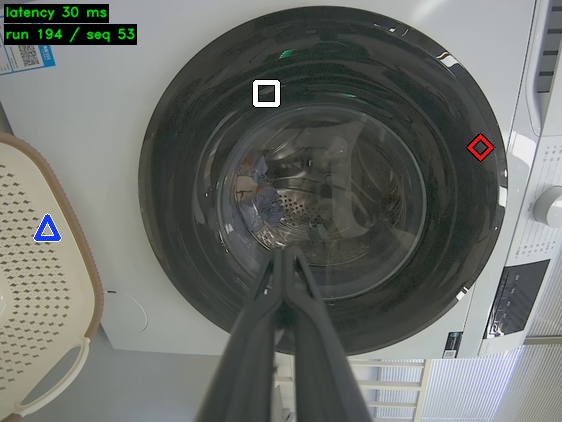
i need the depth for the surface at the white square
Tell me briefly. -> 31.7 cm.
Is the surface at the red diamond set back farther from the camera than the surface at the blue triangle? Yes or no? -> No.
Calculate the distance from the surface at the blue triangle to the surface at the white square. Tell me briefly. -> Approximately 33.0 cm.
